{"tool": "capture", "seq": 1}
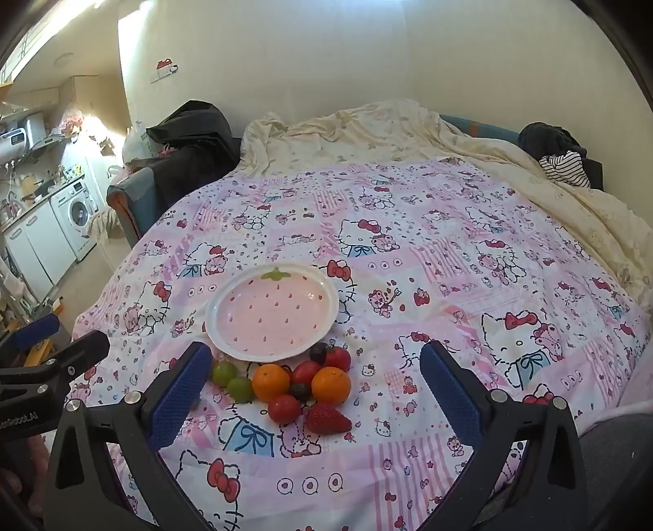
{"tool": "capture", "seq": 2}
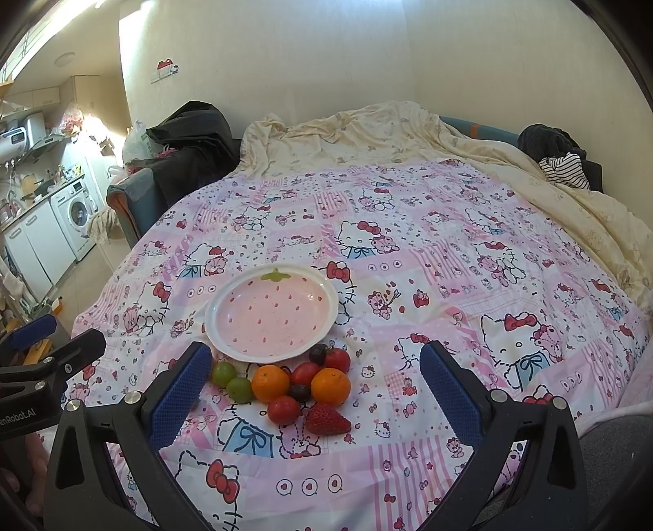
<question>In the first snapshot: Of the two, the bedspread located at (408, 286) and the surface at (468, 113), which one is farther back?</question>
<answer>The surface at (468, 113).</answer>
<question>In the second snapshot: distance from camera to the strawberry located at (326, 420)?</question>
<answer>Approx. 20.8 centimeters.</answer>
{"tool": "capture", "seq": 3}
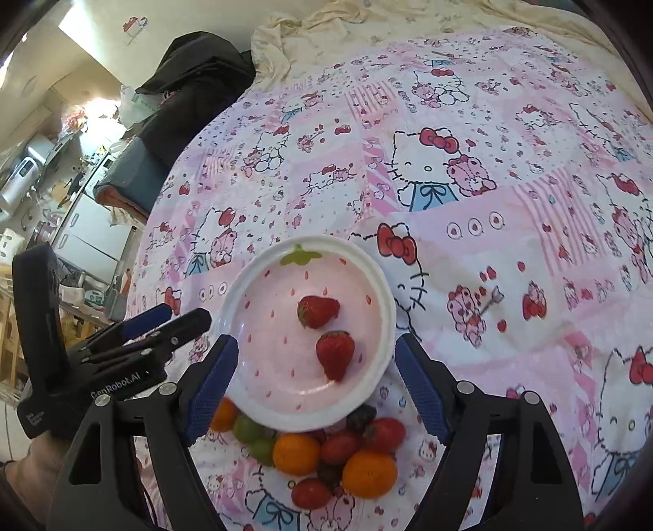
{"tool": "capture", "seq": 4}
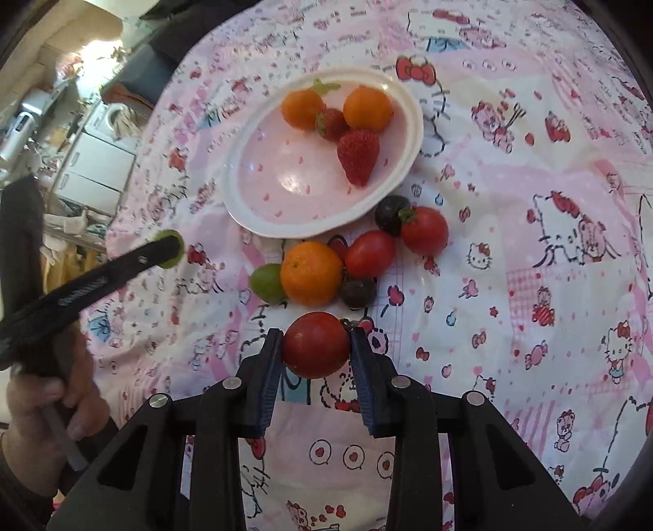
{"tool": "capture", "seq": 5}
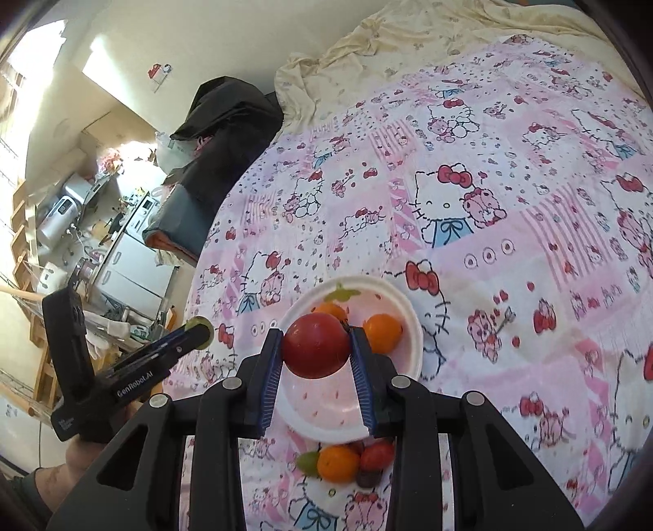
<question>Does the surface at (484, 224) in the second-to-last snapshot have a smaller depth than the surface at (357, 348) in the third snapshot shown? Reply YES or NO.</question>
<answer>YES.</answer>
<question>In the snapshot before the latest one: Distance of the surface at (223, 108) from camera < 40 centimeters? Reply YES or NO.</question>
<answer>YES.</answer>
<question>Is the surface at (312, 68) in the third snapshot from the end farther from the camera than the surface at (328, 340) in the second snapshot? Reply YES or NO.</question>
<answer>YES.</answer>
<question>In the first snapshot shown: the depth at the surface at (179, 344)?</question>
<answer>Approx. 31.4 centimeters.</answer>
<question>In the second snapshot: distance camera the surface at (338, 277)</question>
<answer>Approx. 41.0 centimeters.</answer>
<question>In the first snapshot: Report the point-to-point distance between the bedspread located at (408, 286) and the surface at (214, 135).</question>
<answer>Approx. 121.0 centimeters.</answer>
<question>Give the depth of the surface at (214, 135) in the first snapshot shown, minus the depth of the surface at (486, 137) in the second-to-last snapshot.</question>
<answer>93.7 centimeters.</answer>
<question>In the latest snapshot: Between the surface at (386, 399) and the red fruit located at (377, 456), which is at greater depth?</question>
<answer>The red fruit located at (377, 456).</answer>
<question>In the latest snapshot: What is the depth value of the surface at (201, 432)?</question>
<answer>Approx. 5.3 centimeters.</answer>
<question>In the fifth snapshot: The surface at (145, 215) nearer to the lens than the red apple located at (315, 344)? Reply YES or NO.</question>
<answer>NO.</answer>
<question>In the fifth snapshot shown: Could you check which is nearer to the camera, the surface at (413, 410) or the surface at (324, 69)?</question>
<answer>The surface at (413, 410).</answer>
